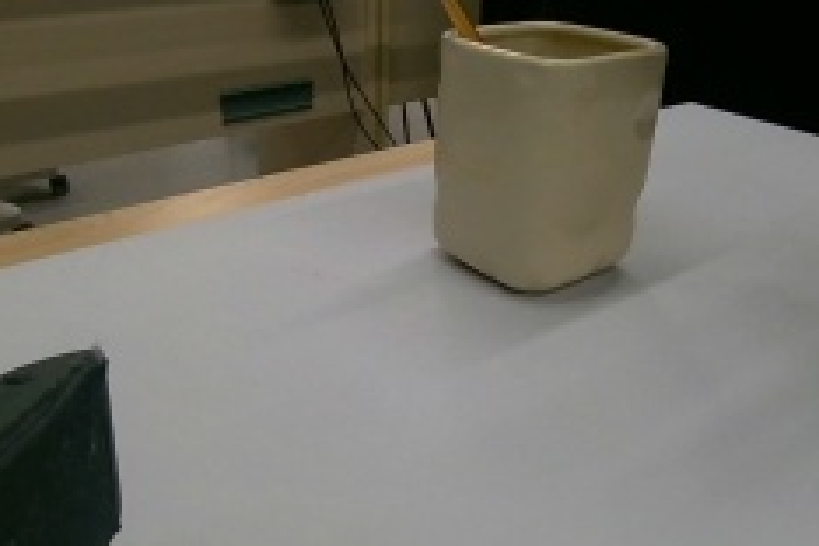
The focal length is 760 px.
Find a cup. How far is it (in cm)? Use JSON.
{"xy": [551, 92], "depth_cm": 30.3}
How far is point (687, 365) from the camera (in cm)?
31.0
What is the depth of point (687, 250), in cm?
40.7
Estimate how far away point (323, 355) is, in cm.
31.4
